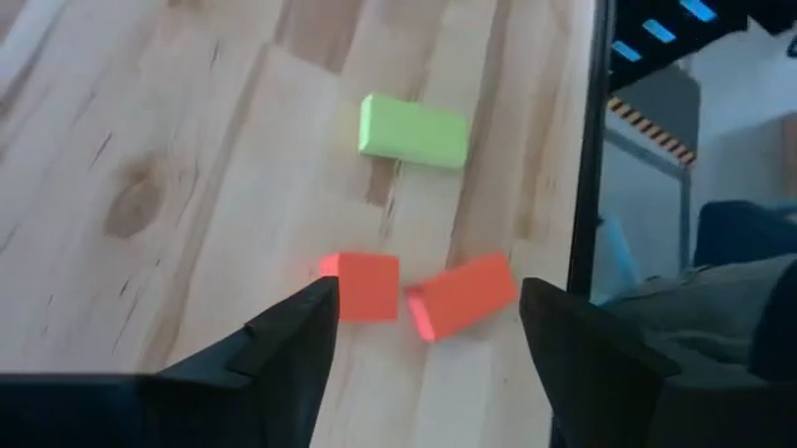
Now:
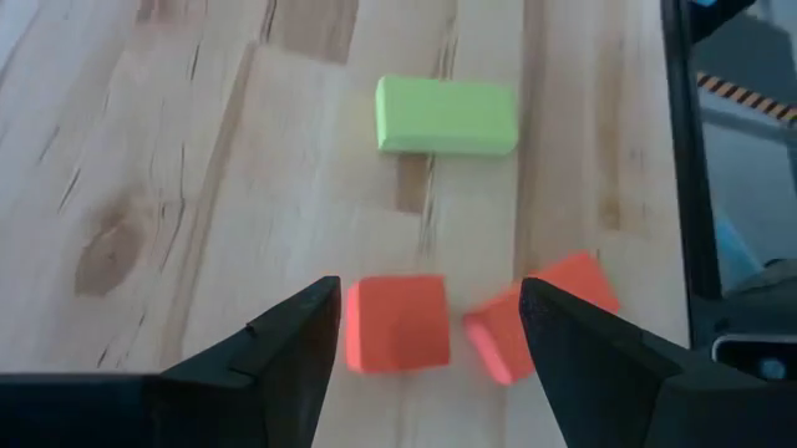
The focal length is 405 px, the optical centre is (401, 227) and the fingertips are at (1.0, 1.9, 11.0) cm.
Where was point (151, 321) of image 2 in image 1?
[165, 265]
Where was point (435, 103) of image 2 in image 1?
[408, 123]
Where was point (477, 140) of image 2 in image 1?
[436, 156]
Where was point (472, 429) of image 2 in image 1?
[401, 370]
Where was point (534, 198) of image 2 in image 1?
[471, 205]
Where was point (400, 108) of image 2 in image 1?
[381, 123]
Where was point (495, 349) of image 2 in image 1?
[426, 314]
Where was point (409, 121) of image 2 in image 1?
[386, 134]
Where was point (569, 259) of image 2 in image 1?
[488, 257]
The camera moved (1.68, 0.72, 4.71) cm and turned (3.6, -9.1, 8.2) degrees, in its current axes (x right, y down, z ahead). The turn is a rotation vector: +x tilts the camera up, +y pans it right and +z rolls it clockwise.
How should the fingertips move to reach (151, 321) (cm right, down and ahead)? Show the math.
Same point in image 1: (165, 265)
Lens distortion: small
Corrected for the turn = (165, 265) rotated by (-3.6, 9.1, -8.2) degrees = (251, 314)
Parallax in x = 251 - 151 = 100 px
Pixels from centre = 251 - 401 = -150 px
Depth = (focal length * move right - pixels from centre * move ahead) / parallax = (405 * 1.68 - (-150) * 4.71) / 100 = (680.4 - (-706.5)) / 100 = 1386.9 / 100 = 13.9 cm
Right of the camera = (x - centre x) * depth / focal length = (151 - 401) * 13.9 / 405 = -8.6 cm
Down from the camera = (y - centre y) * depth / focal length = (321 - 227) * 13.9 / 405 = 3.2 cm
From the fingertips = (right, down, depth) - fingertips = (-8.6, 3.2, 13.9) - (1.0, 1.9, 11.0) = (-9.6, 1.3, 2.9) cm
Between the fingers? no
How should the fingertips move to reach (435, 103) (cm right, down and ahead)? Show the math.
Same point in image 1: (408, 123)
Lens distortion: small
Corrected for the turn = (408, 123) rotated by (-3.6, 9.1, -8.2) degrees = (459, 144)
Parallax in y = 144 - 103 = 41 px
Pixels from centre = 144 - 227 = -83 px
Depth = (focal length * move down - pixels from centre * move ahead) / parallax = (405 * 0.72 - (-83) * 4.71) / 41 = (291.6 - (-390.93)) / 41 = 682.53 / 41 = 16.6 cm
Right of the camera = (x - centre x) * depth / focal length = (435 - 401) * 16.6 / 405 = 1.4 cm
Down from the camera = (y - centre y) * depth / focal length = (103 - 227) * 16.6 / 405 = -5.1 cm
From the fingertips = (right, down, depth) - fingertips = (1.4, -5.1, 16.6) - (1.0, 1.9, 11.0) = (0.4, -7.0, 5.6) cm
Between the fingers? no
